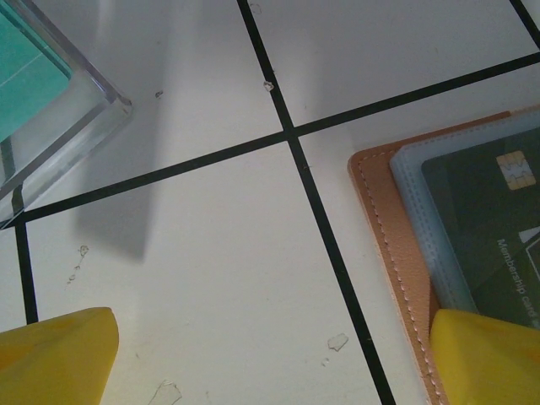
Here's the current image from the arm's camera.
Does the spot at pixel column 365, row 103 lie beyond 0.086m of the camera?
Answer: yes
